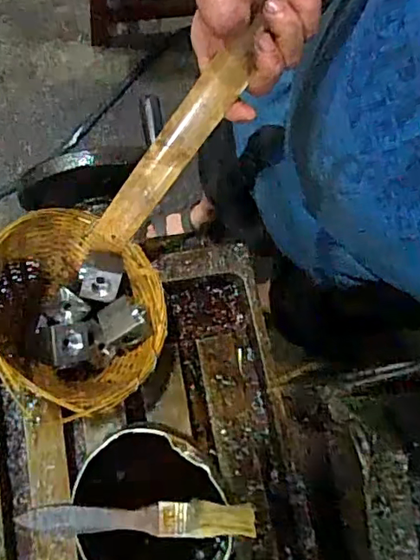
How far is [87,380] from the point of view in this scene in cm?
41.3

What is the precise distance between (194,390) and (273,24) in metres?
0.297

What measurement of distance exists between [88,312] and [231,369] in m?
0.130

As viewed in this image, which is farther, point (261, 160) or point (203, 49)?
point (261, 160)

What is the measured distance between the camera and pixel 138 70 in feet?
4.260

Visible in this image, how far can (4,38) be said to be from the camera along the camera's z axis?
1.289 meters

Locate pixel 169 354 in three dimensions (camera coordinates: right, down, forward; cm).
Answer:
(-3.6, 5.9, 45.6)

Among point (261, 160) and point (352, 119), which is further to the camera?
point (261, 160)

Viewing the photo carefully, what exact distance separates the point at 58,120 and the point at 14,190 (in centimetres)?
24.0

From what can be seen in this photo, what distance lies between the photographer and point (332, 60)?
366mm

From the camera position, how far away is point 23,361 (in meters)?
0.405

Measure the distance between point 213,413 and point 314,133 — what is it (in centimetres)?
23.3

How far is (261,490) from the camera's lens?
0.448 metres

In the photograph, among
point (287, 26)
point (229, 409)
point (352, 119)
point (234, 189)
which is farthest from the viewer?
point (234, 189)

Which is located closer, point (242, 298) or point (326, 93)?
point (326, 93)

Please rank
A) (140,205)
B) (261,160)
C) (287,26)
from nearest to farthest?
(287,26) → (140,205) → (261,160)

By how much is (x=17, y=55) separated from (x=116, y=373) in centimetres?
118.8

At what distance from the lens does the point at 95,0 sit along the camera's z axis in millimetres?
1269

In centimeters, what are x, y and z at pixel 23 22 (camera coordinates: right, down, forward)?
(-53.3, -74.0, 140.0)

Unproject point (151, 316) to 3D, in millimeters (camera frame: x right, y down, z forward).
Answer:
(-46, 26, 417)

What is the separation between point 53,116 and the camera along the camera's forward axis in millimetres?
1375

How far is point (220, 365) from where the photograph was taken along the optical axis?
45.9 cm

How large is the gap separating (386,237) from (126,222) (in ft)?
0.625
